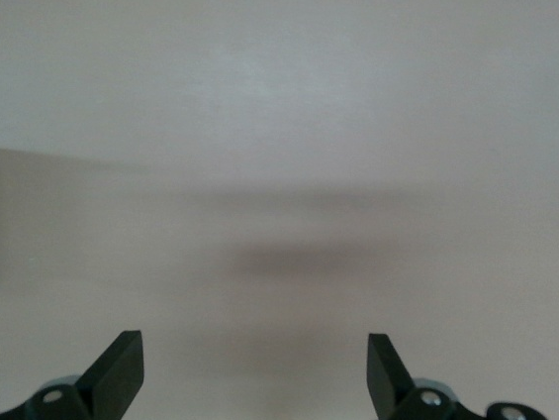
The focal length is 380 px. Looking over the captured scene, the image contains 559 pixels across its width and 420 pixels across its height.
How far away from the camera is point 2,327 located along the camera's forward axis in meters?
0.567

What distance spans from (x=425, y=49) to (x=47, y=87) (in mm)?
493

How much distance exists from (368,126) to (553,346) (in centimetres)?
42.7

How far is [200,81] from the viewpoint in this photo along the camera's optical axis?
49.4 centimetres

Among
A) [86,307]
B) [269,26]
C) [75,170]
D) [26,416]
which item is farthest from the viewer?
[86,307]

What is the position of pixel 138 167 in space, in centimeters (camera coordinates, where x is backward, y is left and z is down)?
(-51.7, 19.1, -5.7)

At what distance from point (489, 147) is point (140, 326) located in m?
0.548

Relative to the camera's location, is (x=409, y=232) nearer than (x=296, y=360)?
Yes

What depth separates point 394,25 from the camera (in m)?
0.476

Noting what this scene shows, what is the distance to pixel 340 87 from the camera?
0.492m

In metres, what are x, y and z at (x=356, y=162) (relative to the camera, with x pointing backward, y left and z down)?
(-0.511, -0.103, -0.063)

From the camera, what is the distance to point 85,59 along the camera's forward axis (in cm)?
49.0

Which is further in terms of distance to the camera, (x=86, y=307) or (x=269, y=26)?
(x=86, y=307)

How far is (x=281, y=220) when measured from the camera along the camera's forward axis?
1.731ft

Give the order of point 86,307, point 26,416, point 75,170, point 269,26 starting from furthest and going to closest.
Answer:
point 86,307 → point 75,170 → point 269,26 → point 26,416

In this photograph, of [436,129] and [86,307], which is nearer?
[436,129]

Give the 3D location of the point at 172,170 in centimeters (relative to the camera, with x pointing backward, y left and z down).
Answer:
(-51.7, 14.4, -5.3)

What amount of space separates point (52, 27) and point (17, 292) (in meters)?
0.371

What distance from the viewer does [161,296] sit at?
0.553 m

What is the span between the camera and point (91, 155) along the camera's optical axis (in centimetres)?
51.4

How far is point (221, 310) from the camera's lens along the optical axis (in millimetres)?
555

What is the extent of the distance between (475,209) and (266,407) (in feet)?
1.386

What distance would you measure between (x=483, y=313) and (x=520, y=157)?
226mm
